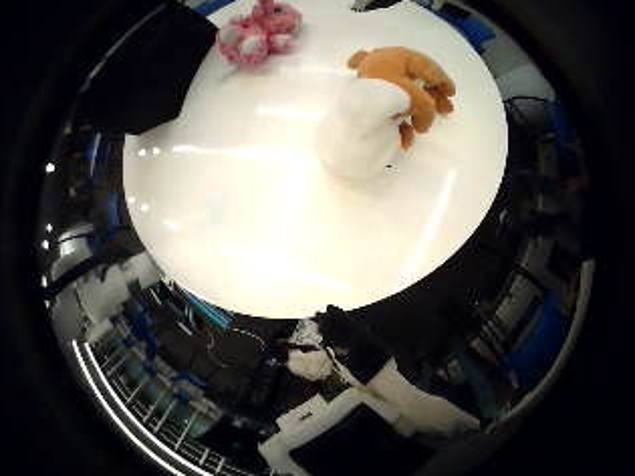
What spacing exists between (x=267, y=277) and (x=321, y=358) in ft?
3.073

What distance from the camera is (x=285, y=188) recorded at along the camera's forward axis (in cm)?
19.0

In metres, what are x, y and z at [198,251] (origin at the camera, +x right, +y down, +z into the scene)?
(-0.222, 0.025, 0.236)

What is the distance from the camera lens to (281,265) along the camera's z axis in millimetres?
219

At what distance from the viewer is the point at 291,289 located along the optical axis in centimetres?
22.7

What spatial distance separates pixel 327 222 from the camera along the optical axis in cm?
19.5

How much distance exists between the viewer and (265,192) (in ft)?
0.639

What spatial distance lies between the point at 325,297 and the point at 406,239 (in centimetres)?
14.4

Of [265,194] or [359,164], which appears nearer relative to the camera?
[359,164]

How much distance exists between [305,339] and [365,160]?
1.092 m

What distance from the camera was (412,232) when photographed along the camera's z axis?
0.600 feet

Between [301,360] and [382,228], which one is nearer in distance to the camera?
[382,228]

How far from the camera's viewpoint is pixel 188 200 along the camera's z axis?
21.4 cm

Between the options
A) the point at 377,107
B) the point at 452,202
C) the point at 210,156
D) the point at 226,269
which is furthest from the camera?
the point at 226,269

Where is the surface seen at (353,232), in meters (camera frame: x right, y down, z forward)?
(0.047, -0.007, 0.194)

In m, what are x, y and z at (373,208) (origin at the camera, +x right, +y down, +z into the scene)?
(0.071, -0.037, 0.183)

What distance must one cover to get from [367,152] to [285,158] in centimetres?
11.8

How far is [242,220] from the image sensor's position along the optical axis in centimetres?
20.9

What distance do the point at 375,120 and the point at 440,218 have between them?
0.170m

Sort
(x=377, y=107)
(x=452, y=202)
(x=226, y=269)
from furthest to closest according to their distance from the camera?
(x=226, y=269), (x=452, y=202), (x=377, y=107)

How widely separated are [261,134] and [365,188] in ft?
0.526

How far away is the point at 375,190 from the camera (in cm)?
17.7

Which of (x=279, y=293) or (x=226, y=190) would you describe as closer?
(x=226, y=190)
